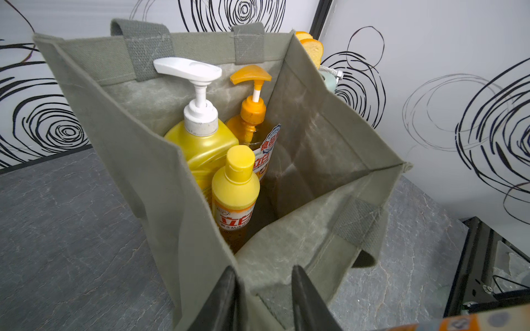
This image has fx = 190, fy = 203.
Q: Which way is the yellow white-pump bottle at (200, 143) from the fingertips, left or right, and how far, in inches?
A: Left 2.7 in
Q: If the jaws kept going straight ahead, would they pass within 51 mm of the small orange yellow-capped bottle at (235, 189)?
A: Yep
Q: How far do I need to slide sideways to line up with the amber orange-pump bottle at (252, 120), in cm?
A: Left 1.5 cm
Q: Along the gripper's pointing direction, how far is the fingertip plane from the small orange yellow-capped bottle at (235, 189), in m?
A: ~0.098 m
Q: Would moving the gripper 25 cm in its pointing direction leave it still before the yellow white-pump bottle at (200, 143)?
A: Nope
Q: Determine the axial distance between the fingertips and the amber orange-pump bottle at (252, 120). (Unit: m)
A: ~0.200 m
